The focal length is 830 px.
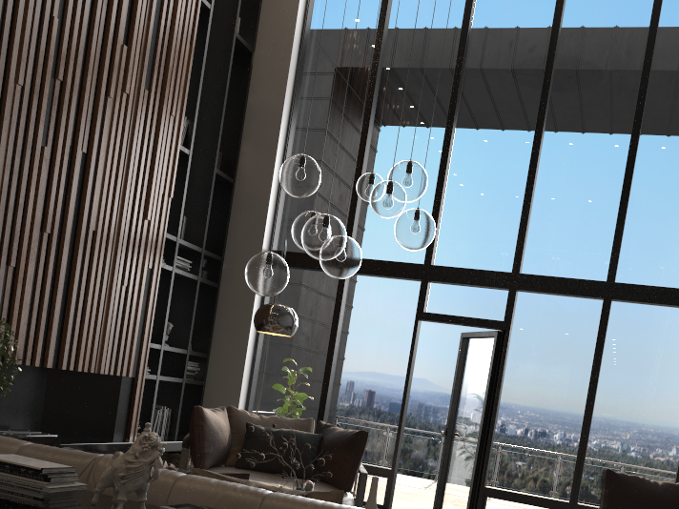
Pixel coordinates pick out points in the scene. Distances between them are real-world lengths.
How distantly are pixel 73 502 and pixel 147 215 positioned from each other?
192 inches

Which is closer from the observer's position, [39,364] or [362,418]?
[39,364]

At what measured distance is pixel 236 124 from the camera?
912 cm

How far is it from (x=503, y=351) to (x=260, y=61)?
3.94 meters

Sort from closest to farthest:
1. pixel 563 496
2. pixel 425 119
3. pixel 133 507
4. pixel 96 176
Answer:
pixel 133 507 < pixel 96 176 < pixel 563 496 < pixel 425 119

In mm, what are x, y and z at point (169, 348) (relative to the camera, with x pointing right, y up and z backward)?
(-1638, -891, -7973)

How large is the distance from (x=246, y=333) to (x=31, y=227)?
3.22 metres

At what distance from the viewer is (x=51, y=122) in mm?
6003

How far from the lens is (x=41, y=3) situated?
590cm

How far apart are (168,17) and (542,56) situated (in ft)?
11.6

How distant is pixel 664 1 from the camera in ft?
27.2

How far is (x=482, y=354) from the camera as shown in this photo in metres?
8.41

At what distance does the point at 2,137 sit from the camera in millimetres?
5526

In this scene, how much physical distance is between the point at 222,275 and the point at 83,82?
3.00 metres

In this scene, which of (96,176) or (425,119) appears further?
(425,119)

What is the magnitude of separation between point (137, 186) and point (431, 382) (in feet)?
65.1

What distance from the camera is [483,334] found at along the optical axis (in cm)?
837

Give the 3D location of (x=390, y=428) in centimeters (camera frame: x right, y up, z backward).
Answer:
(52, -173, -827)

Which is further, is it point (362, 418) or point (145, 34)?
point (362, 418)

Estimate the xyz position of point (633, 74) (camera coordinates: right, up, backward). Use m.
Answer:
(2.69, 1.60, -8.24)

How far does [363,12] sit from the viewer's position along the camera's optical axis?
364 inches

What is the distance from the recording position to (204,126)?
8.72m

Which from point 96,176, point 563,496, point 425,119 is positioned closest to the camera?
point 96,176
